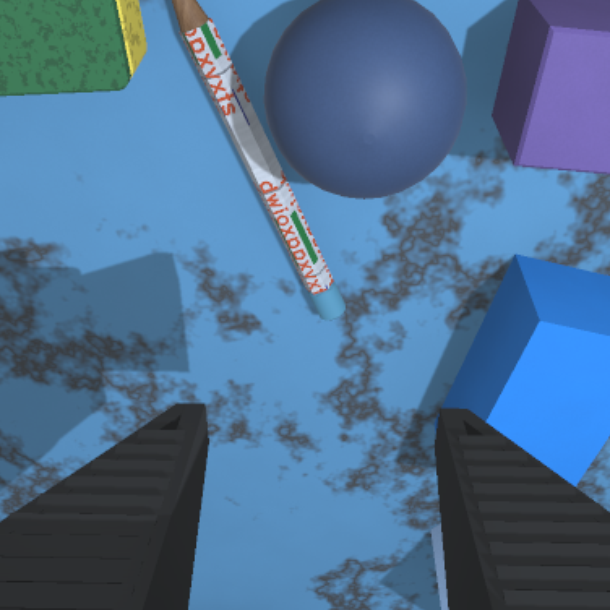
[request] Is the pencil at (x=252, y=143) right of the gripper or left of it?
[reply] Left.
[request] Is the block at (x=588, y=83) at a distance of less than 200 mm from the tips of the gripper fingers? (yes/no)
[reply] Yes.
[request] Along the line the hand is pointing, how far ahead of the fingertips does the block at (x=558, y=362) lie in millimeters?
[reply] 110 mm.
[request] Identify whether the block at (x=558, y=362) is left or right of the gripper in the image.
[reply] Right.
